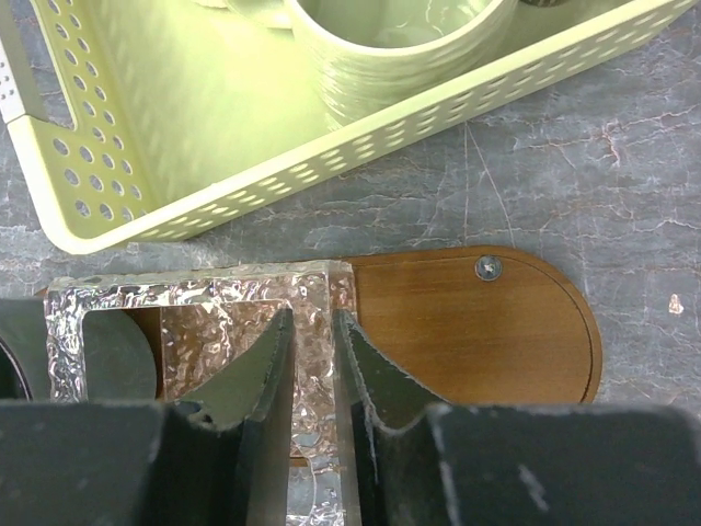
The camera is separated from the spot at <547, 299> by 219 mm.
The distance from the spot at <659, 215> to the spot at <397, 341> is 143 mm.
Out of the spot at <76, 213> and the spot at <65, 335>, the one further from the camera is the spot at <76, 213>.
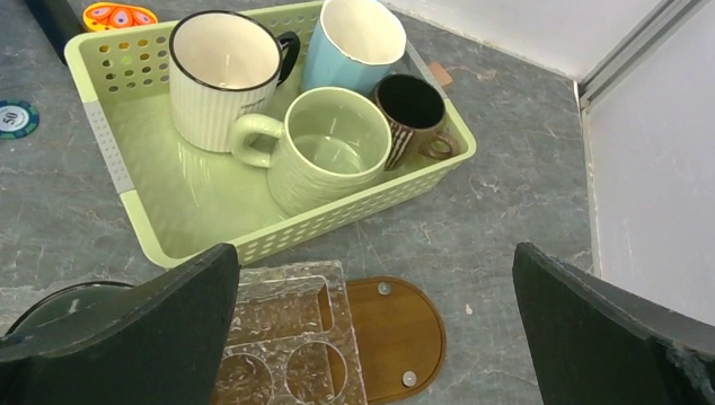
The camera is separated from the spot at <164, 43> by 423 mm.
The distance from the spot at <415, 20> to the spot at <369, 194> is 345 mm.
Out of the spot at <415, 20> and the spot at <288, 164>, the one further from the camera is the spot at <415, 20>.
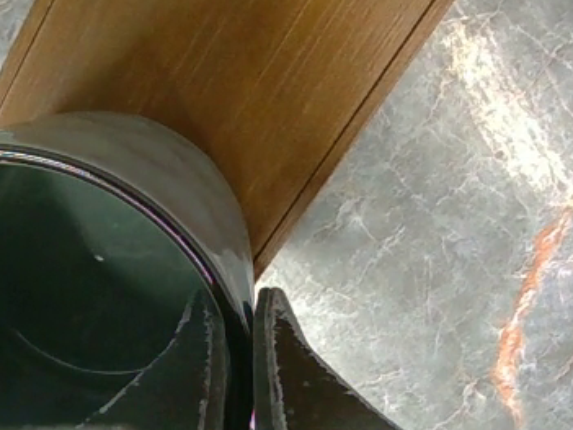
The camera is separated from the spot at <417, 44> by 197 mm.
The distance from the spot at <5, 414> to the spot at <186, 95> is 100 mm.
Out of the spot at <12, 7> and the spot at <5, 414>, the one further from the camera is the spot at <12, 7>.
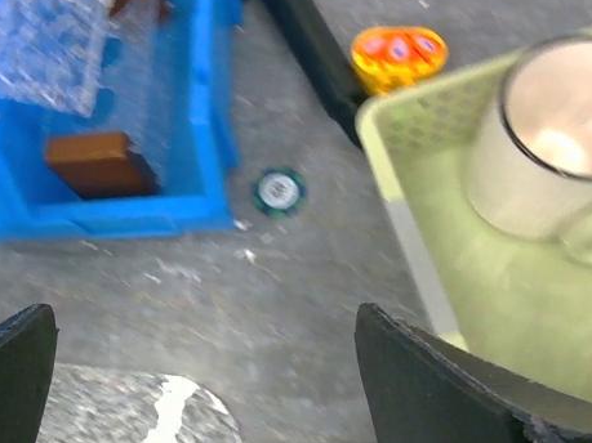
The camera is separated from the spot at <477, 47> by 455 mm.
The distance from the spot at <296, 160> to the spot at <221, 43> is 102 mm.
